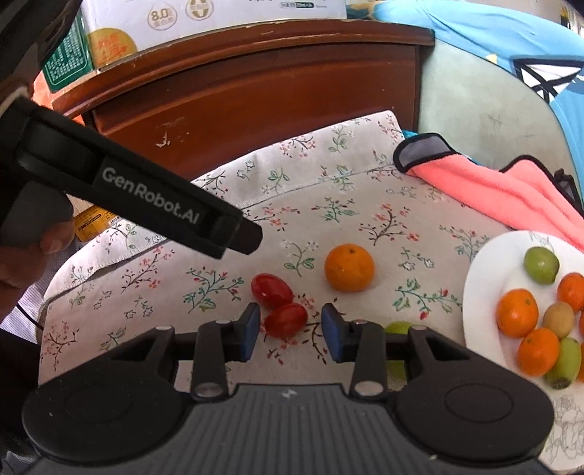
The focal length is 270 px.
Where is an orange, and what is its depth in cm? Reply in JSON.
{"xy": [349, 268], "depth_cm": 16.9}
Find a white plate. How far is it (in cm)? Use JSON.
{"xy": [495, 271], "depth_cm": 15.9}
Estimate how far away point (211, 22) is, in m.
0.207
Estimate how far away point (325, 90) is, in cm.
28.6
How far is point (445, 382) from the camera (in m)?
0.052
